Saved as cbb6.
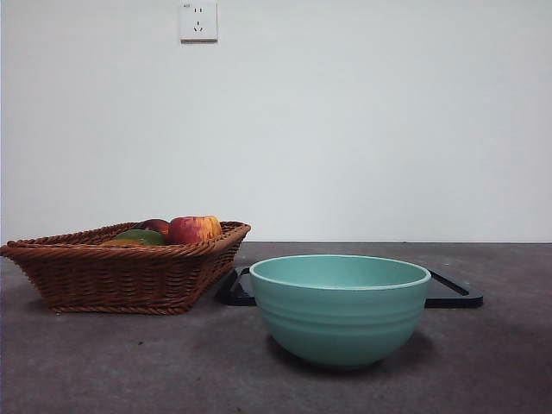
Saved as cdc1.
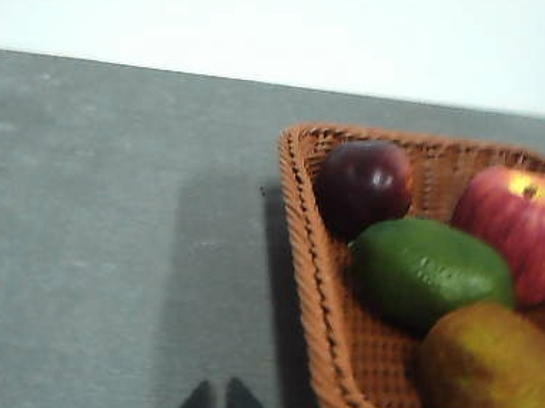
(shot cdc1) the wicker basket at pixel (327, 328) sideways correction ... Right by 4.0 centimeters
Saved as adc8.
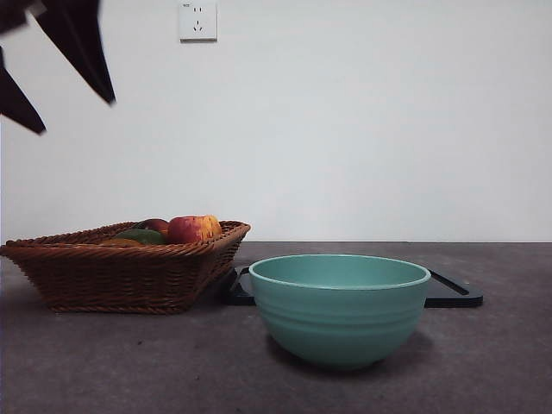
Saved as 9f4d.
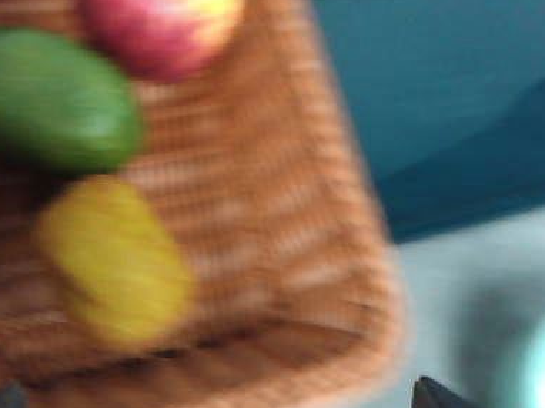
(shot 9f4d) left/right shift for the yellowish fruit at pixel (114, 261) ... Left by 4.2 centimeters
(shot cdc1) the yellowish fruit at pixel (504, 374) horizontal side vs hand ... Right
